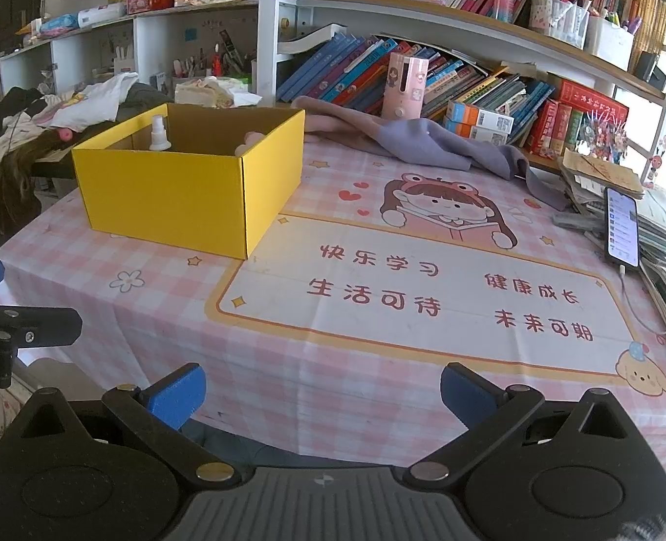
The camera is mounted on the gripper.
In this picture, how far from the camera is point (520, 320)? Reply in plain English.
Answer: The distance between the lens and point (520, 320) is 353 mm.
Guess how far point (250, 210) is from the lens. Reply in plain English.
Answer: Point (250, 210) sits 363 mm from the camera.
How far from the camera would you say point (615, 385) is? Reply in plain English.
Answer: The camera depth at point (615, 385) is 285 mm.
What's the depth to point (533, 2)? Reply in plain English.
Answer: The estimated depth of point (533, 2) from the camera is 533 mm.
